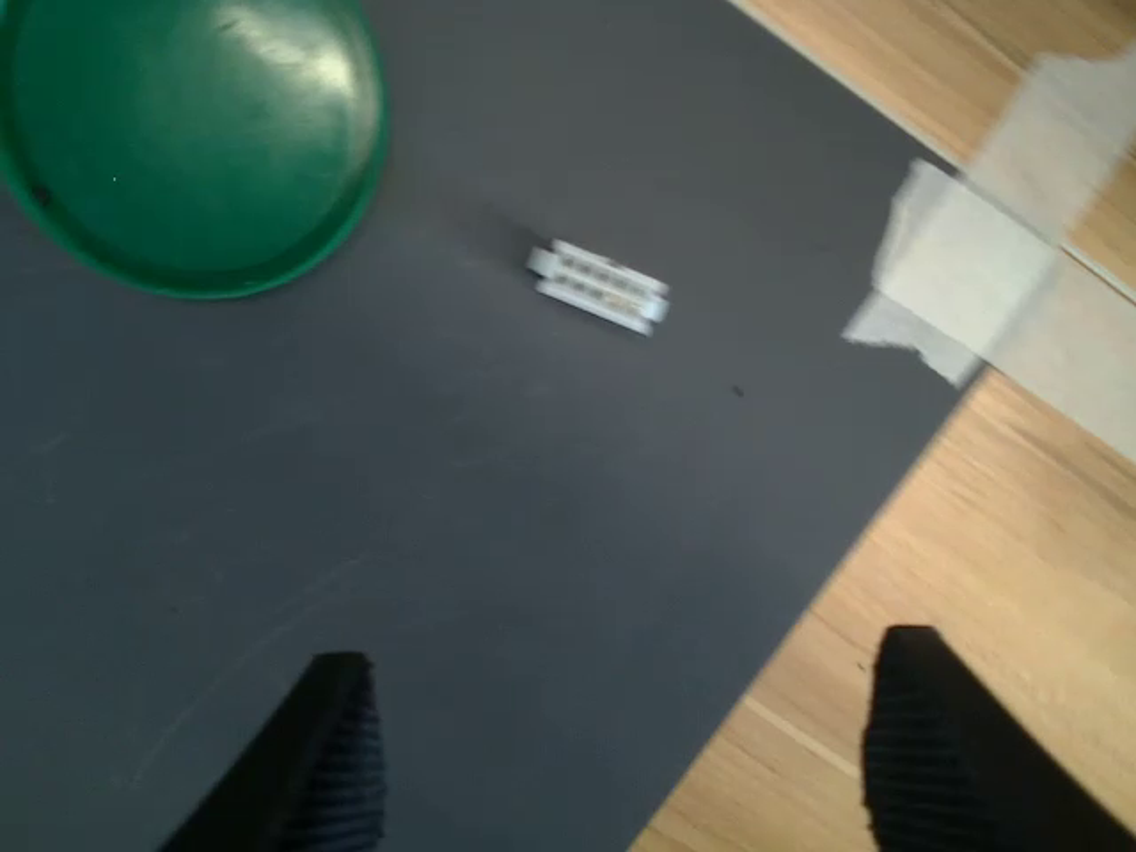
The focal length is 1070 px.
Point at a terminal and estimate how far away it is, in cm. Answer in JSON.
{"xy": [599, 286], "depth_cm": 23.7}
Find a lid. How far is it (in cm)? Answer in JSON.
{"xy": [196, 134], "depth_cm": 23.9}
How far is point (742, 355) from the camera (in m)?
0.259
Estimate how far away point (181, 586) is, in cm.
25.8
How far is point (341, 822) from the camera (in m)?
0.095
